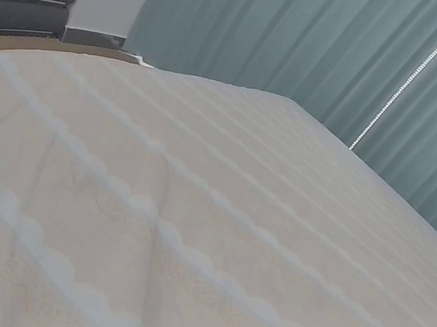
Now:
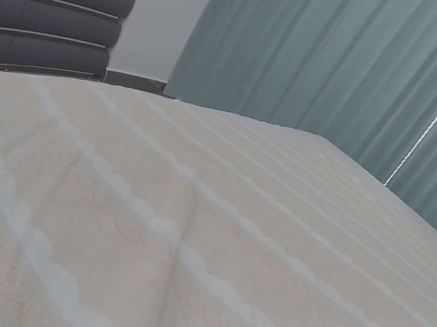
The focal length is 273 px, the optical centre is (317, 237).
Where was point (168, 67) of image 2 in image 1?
[128, 22]
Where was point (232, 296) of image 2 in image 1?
[207, 264]
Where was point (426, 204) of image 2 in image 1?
[392, 167]
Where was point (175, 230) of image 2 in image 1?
[152, 205]
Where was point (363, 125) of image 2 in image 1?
[332, 87]
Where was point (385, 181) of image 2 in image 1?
[351, 144]
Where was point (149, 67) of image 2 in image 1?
[109, 24]
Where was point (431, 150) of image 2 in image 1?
[399, 115]
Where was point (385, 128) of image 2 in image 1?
[355, 90]
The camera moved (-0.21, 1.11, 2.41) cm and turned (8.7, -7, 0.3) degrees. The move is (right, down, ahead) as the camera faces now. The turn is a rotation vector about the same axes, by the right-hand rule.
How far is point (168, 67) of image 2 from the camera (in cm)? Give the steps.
In image 1: (128, 22)
Lens distortion: too large to triangulate
Estimated depth: about 169.8 cm
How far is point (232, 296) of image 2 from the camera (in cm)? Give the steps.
In image 1: (207, 264)
Lens distortion: too large to triangulate
Estimated depth: about 16.3 cm
